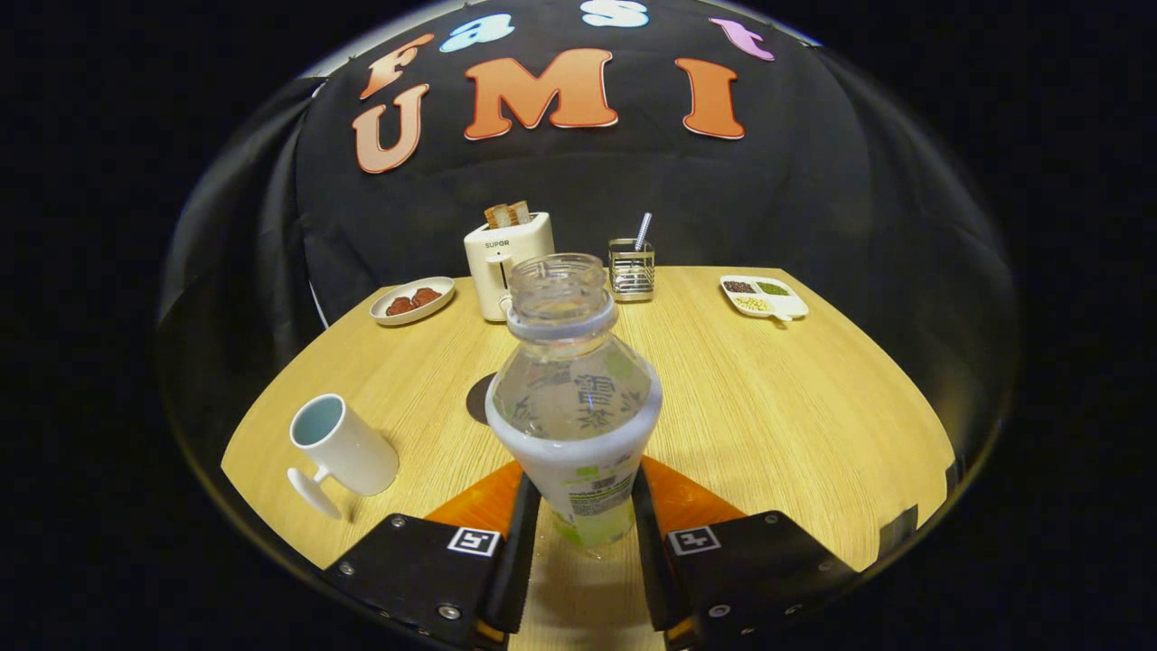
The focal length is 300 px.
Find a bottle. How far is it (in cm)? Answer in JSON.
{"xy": [574, 407], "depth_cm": 7.9}
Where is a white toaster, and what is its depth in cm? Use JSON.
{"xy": [501, 262], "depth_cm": 37.3}
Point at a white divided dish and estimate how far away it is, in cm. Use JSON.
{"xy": [764, 297], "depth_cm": 43.8}
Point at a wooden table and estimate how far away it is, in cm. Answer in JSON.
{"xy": [769, 399], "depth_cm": 25.4}
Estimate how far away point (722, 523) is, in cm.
6.9
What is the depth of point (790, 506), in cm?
15.2
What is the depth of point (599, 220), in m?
0.596
